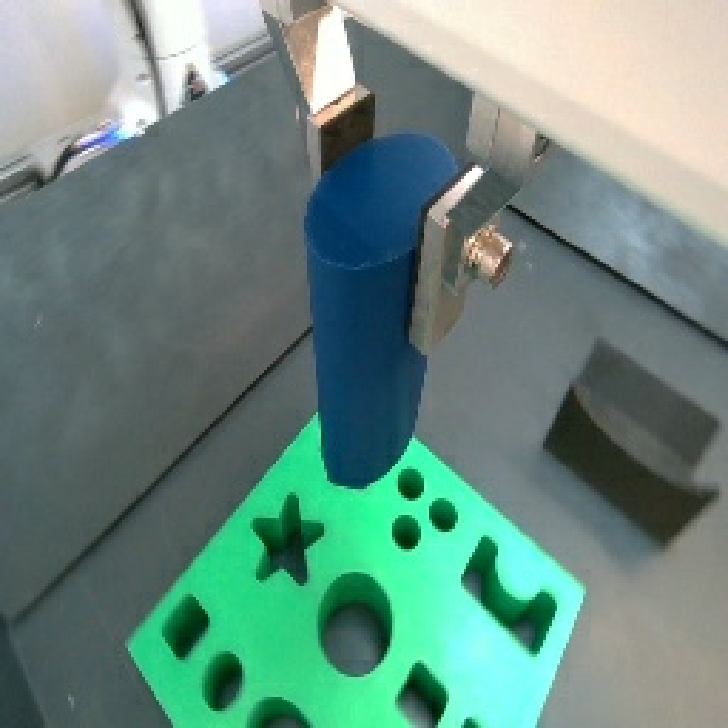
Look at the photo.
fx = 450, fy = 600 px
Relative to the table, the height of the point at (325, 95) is 311 mm.
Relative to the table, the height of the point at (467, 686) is 50 mm.
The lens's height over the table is 372 mm.
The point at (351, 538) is 50 mm above the table.
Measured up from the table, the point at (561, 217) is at 0 mm.
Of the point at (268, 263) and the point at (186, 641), the point at (268, 263) is higher.
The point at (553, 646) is 50 mm above the table.
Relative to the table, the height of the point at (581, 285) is 0 mm.
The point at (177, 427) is 20 mm above the table.
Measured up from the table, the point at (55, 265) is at 132 mm.
